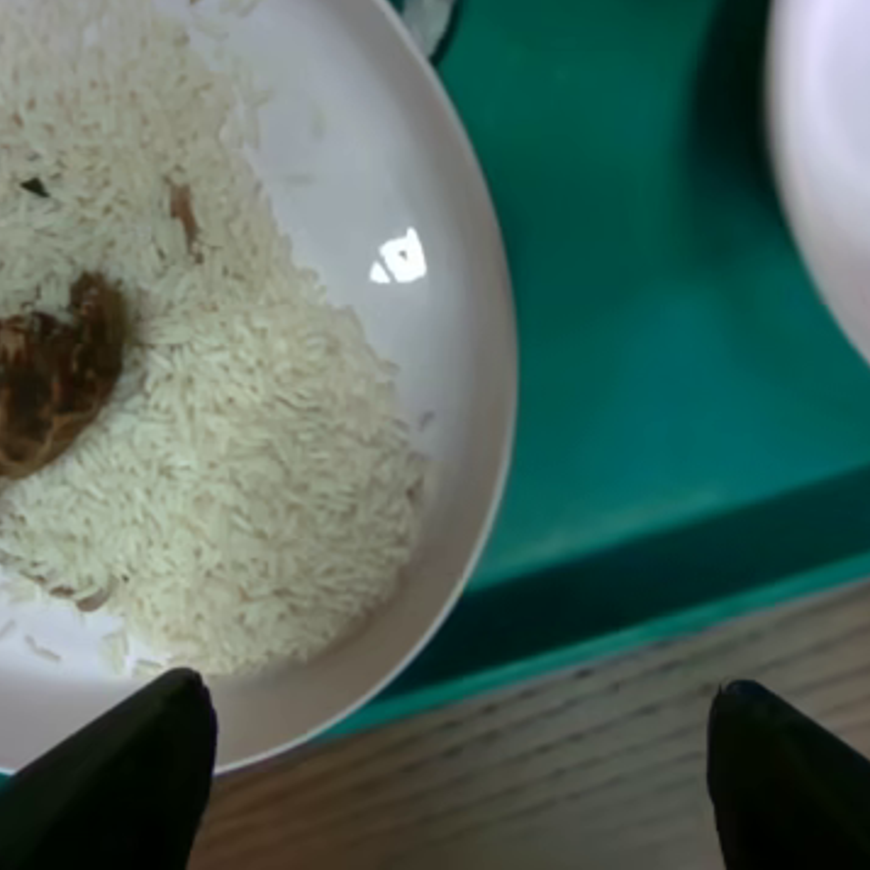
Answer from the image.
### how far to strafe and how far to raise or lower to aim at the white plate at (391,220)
Left by 0.5 in; up by 1.7 in.

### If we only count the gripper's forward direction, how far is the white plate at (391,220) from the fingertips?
3.0 in.

